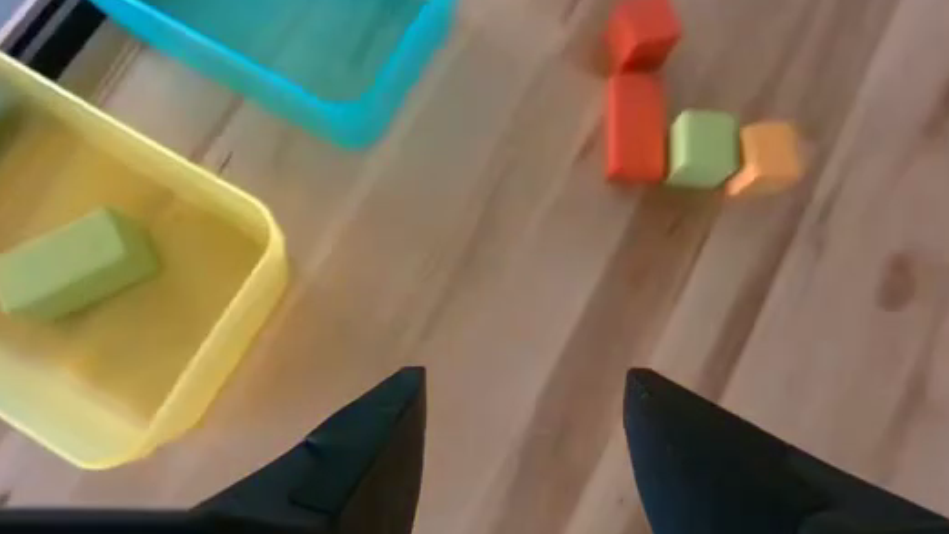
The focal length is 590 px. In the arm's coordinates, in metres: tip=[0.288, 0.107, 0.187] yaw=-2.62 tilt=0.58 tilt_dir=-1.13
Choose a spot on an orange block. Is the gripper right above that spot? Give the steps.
Orange block: pixel (636, 110)
Spot straight below the gripper: (482, 421)
Error right in the picture ≈ 0.085 m
Error up in the picture ≈ 0.170 m
Picture right, in the arm's axes = (cos(yaw), sin(yaw)) = (cos(-2.62), sin(-2.62)) = (-0.867, -0.498)
Picture up, in the arm's axes = (-sin(yaw), cos(yaw)) = (0.498, -0.867)
Move = error right * picture right + error up * picture up = 0.085 * (-0.867, -0.498) + 0.170 * (0.498, -0.867) = (0.011, -0.190) m
Target = tip + move = (0.288, 0.107) + (0.011, -0.190) = (0.299, -0.083) m
Distance to move = sqrt(0.011^2 + (-0.190)^2) = 0.190 m
Lined up (within 0.02 m)? 0.190 >= 0.02, so no
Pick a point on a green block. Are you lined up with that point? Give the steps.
Green block: pixel (66, 270)
Spot straight below the gripper: (482, 421)
Error right in the picture ≈ -0.199 m
Error up in the picture ≈ 0.068 m
Picture right, in the arm's axes = (cos(yaw), sin(yaw)) = (cos(-2.62), sin(-2.62)) = (-0.867, -0.498)
Picture up, in the arm's axes = (-sin(yaw), cos(yaw)) = (0.498, -0.867)
Move = error right * picture right + error up * picture up = -0.199 * (-0.867, -0.498) + 0.068 * (0.498, -0.867) = (0.206, 0.040) m
Target = tip + move = (0.288, 0.107) + (0.206, 0.040) = (0.494, 0.147) m
Distance to move = sqrt(0.206^2 + 0.040^2) = 0.210 m
Lined up (within 0.02 m)? 0.210 >= 0.02, so no
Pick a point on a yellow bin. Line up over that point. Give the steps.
Yellow bin: pixel (102, 379)
Spot straight below the gripper: (482, 421)
Error right in the picture ≈ -0.191 m
Error up in the picture ≈ 0.020 m
Picture right, in the arm's axes = (cos(yaw), sin(yaw)) = (cos(-2.62), sin(-2.62)) = (-0.867, -0.498)
Picture up, in the arm's axes = (-sin(yaw), cos(yaw)) = (0.498, -0.867)
Move = error right * picture right + error up * picture up = -0.191 * (-0.867, -0.498) + 0.020 * (0.498, -0.867) = (0.176, 0.078) m
Target = tip + move = (0.288, 0.107) + (0.176, 0.078) = (0.464, 0.185) m
Distance to move = sqrt(0.176^2 + 0.078^2) = 0.193 m
Already lined up (within 0.02 m)? 0.193 >= 0.02, so no
